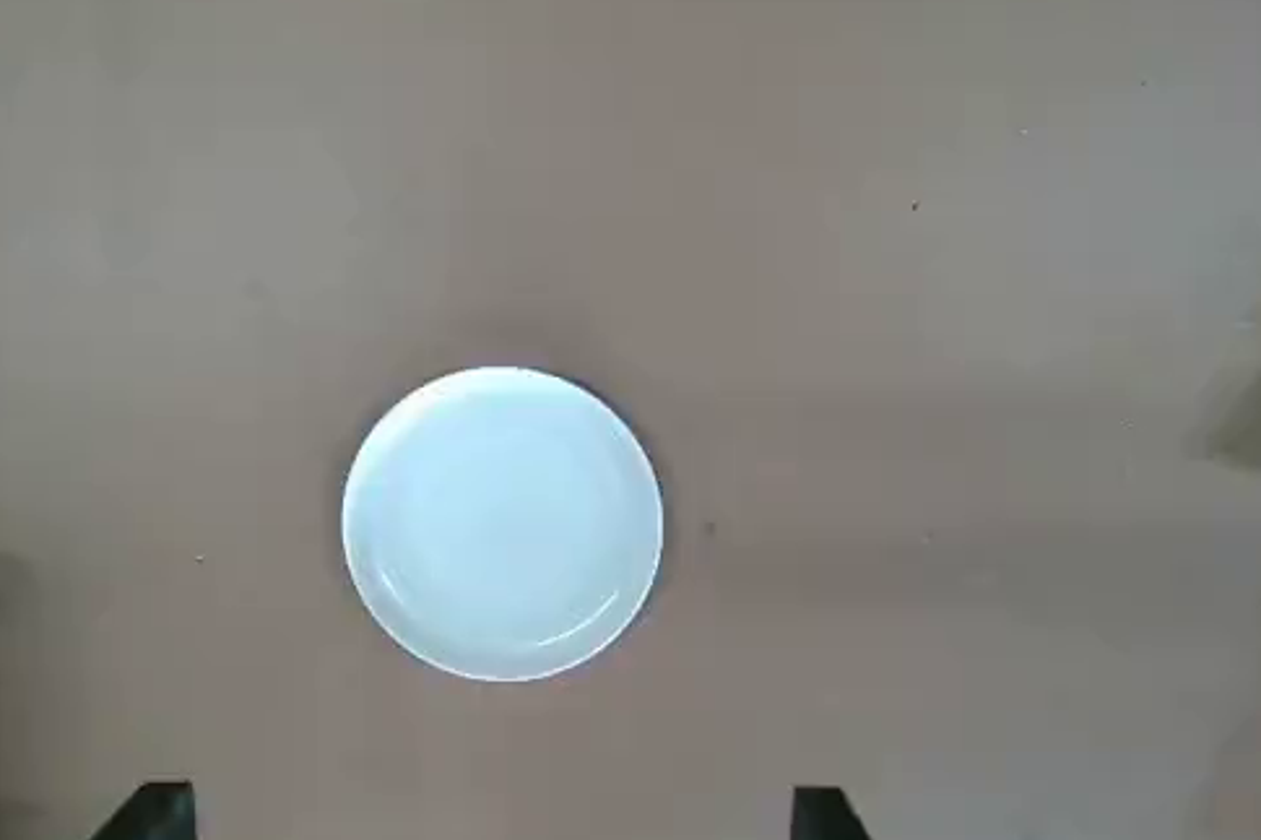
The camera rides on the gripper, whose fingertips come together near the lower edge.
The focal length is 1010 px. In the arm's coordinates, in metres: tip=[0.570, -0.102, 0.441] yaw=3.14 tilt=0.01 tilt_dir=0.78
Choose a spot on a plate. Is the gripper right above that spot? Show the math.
Plate: at (505, 505)
Where the gripper would land: (557, 463)
Error right in the image ~ -0.030 m
Error up in the image ~ -0.025 m
Image right, in the arm's axes = (cos(yaw), sin(yaw)) = (cos(3.14), sin(3.14)) = (-1.000, 0.002)
Image up, in the arm's axes = (-sin(yaw), cos(yaw)) = (-0.002, -1.000)
Move = error right * image right + error up * image up = -0.030 * (-1.000, 0.002) + (-0.025) * (-0.002, -1.000) = (0.030, 0.025) m
New position = tip + move = (0.570, -0.102) + (0.030, 0.025) = (0.600, -0.077) m
Distance to move = sqrt(0.030**2 + 0.025**2) = 0.039 m
Lined up (within 0.02 m)? 0.039 >= 0.02, so no
